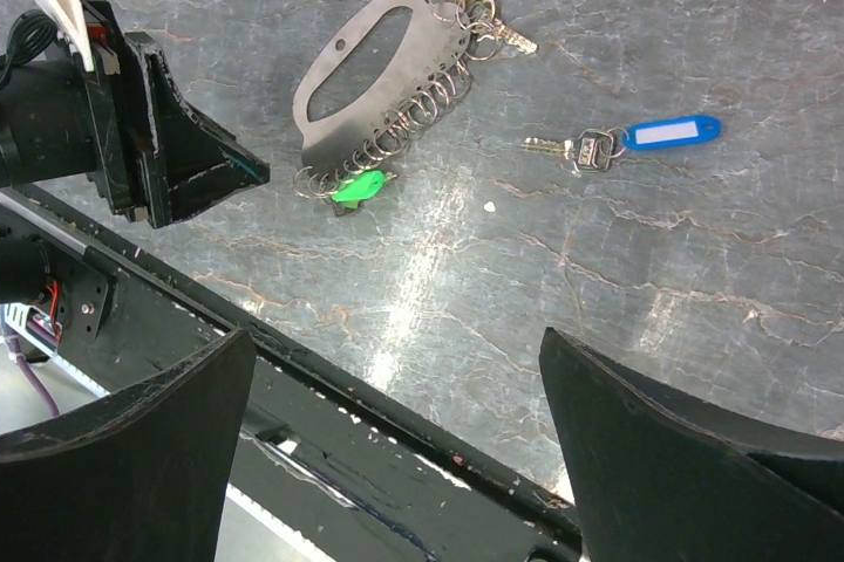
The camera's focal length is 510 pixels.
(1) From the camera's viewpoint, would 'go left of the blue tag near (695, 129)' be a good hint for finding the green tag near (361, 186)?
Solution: yes
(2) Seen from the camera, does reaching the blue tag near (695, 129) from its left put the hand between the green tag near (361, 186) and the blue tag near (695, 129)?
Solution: yes
